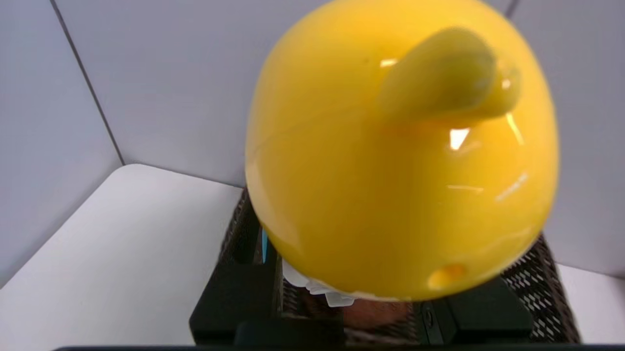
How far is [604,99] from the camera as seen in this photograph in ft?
0.90

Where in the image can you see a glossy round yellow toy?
[400,161]

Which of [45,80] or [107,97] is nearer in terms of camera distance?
[45,80]

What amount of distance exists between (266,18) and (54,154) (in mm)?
283

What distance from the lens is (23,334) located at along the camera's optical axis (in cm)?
29.4

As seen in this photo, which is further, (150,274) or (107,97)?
(107,97)

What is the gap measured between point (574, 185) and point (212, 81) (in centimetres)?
41.3

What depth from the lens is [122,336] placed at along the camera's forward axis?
0.987 feet

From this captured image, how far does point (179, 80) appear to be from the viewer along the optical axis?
35.3 cm

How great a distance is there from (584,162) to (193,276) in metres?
0.43

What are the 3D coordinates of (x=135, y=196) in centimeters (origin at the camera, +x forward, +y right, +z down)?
(41.9, -23.3, 3.1)

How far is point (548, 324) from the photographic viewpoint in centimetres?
26.8

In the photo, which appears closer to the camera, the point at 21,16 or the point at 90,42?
the point at 21,16

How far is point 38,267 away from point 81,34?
0.26 metres

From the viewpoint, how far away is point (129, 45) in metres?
0.34

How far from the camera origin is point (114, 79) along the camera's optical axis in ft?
1.21

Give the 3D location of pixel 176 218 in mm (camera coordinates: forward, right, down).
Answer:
(403, -171, 58)

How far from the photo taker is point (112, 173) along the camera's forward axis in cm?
44.3
